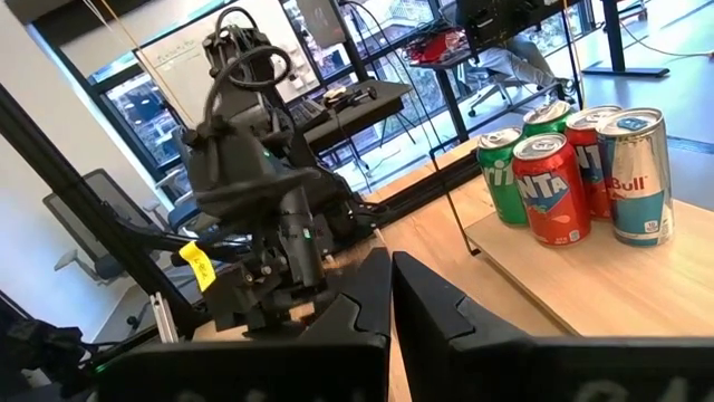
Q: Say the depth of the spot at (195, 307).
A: 2.4 ft
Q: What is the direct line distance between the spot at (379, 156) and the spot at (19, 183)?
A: 9.5 ft
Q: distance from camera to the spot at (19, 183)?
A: 8.8 ft
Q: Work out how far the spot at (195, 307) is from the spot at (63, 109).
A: 10.8 ft
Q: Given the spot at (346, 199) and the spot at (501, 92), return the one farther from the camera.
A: the spot at (501, 92)
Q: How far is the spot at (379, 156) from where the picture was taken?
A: 11.8 ft
